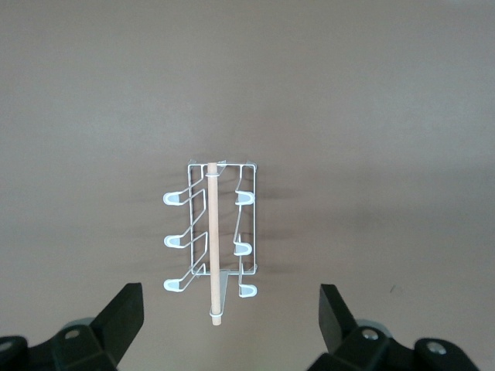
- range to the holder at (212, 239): 43.5 centimetres
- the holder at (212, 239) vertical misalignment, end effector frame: Down by 3.5 centimetres
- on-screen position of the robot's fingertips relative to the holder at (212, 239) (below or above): Below
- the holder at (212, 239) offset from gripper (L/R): Left by 4.5 centimetres
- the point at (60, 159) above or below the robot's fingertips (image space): Above
